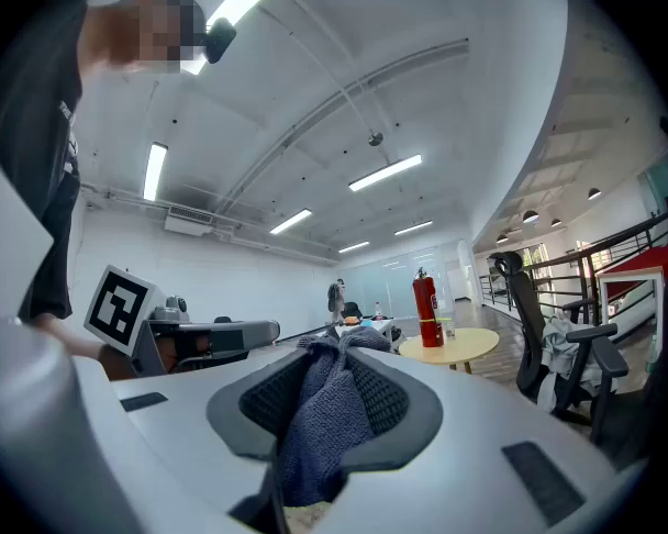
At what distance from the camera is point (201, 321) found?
10.122 feet

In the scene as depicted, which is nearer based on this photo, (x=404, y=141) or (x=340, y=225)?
(x=404, y=141)

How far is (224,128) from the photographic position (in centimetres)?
169.1

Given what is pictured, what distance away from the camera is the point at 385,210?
5.490m

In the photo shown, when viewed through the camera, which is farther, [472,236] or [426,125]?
[472,236]

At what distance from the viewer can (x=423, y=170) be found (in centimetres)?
359.2

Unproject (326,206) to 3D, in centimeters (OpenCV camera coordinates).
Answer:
(-20.2, -179.2, 468.2)

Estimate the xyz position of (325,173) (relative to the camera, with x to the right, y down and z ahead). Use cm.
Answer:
(-16.8, -207.3, 335.6)

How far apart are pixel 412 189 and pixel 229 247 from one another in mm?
5461

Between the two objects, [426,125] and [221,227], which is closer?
[426,125]

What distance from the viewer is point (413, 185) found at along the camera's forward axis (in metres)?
4.196

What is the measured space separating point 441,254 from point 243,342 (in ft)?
22.130

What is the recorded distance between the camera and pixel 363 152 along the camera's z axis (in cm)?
290.4

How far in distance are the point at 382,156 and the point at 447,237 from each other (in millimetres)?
4025

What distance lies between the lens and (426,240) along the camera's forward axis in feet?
18.881

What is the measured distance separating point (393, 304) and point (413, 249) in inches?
87.92

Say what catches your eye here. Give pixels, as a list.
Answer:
- cloth (320, 429)

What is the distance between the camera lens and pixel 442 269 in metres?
5.438
